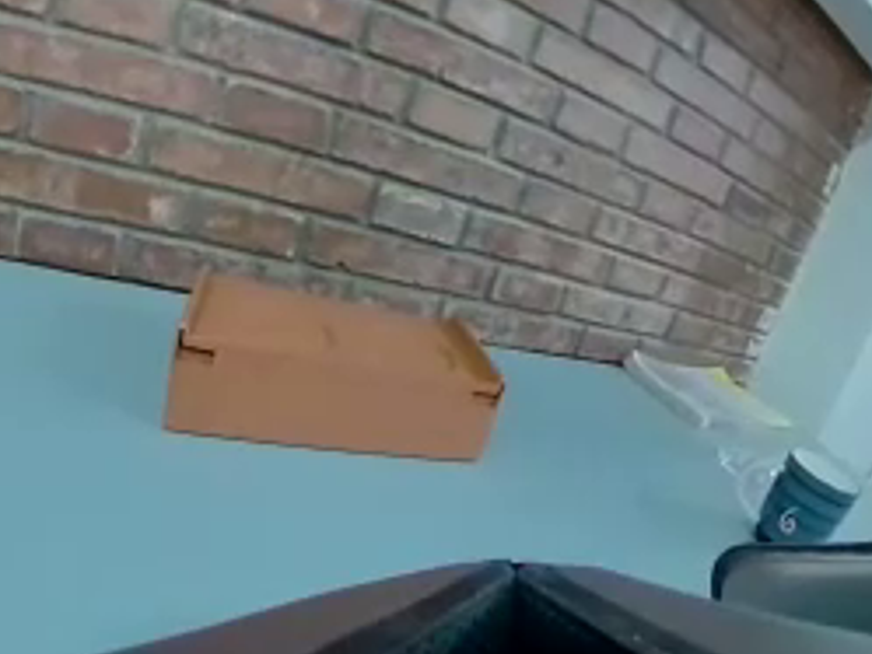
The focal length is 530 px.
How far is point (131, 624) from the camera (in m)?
0.19
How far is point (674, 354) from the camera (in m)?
0.88
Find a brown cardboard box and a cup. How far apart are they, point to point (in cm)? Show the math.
Brown cardboard box: at (267, 365), depth ≈ 32.6 cm
Cup: at (814, 487), depth ≈ 40.7 cm
Gap across the image ≈ 44.2 cm
Depth gap = 40.7 − 32.6 = 8.1 cm
Straight-line distance = √(gap across the image² + depth gap²) = √(44.2² + 8.1²) = 44.9 cm
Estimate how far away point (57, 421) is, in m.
0.28
